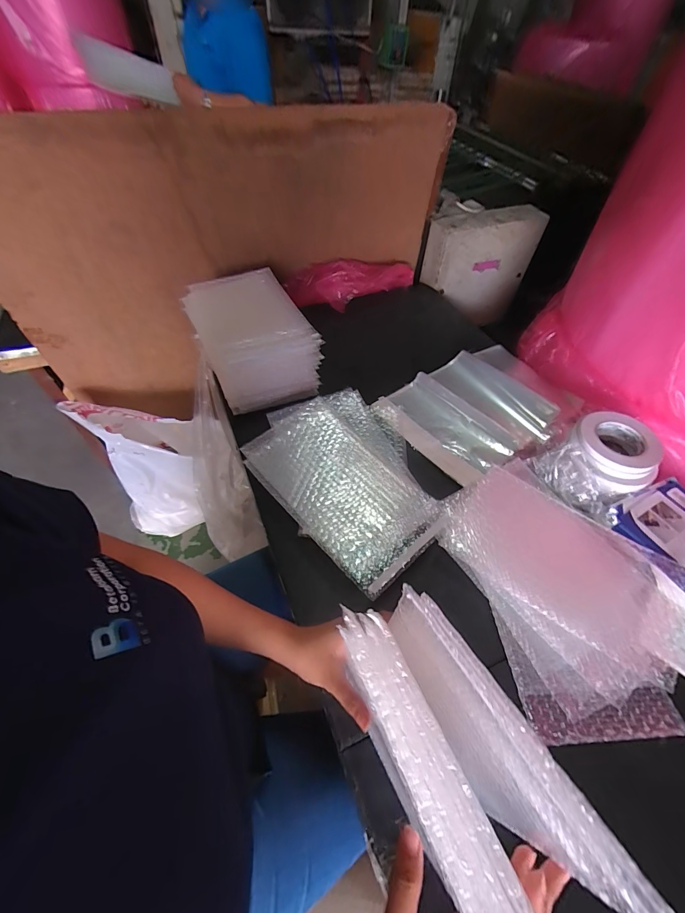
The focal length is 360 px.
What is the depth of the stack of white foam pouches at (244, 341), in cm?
76.1
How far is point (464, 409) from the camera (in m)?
0.74
